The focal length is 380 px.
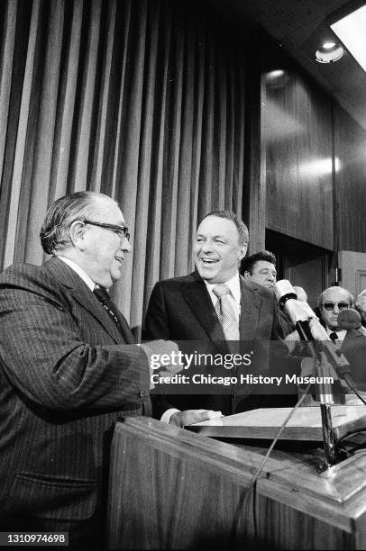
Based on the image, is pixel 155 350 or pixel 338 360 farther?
pixel 155 350

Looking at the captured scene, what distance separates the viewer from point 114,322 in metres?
1.03

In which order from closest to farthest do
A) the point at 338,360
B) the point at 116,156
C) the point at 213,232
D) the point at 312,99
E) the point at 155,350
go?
1. the point at 338,360
2. the point at 155,350
3. the point at 213,232
4. the point at 116,156
5. the point at 312,99

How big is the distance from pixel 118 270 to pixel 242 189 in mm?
1852

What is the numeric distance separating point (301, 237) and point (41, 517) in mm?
3012

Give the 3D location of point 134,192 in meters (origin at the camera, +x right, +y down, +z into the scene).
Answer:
(-0.26, -0.45, 2.07)

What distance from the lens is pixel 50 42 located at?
5.83 ft

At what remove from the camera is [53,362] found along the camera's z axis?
2.33 feet

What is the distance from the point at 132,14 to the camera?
2236mm

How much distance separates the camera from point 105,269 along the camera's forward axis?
110 cm

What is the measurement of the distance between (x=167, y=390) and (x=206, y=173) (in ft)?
5.68

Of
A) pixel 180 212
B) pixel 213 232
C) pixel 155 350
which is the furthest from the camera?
pixel 180 212

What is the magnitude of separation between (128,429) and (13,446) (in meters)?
0.31

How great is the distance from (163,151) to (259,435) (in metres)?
1.97

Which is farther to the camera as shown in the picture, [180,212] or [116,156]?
[180,212]

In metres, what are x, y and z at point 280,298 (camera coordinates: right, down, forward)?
(0.22, 0.05, 0.86)

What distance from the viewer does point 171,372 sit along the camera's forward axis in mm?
866

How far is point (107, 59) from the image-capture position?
201 centimetres

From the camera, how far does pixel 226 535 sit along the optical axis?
1.53 ft

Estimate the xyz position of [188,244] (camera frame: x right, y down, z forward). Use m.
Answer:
(0.04, -0.19, 2.40)

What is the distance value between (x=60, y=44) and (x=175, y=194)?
956 millimetres

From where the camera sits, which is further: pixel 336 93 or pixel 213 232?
pixel 336 93

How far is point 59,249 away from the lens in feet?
3.66
